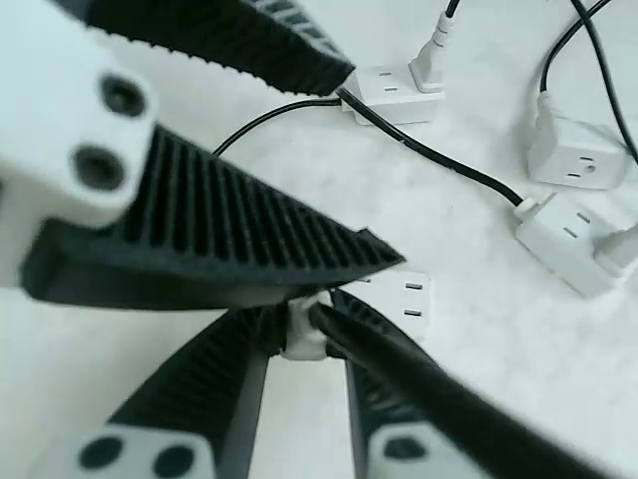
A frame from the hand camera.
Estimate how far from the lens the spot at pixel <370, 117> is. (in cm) Its depth is about 24.7 cm.
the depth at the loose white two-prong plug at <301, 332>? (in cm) I'd say 12.1 cm.
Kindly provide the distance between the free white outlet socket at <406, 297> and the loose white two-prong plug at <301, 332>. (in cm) 9.1 cm
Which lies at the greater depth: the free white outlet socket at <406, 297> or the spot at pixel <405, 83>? The more distant is the spot at pixel <405, 83>.
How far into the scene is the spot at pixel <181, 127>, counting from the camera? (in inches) That's 10.1 in.
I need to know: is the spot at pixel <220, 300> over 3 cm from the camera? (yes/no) yes
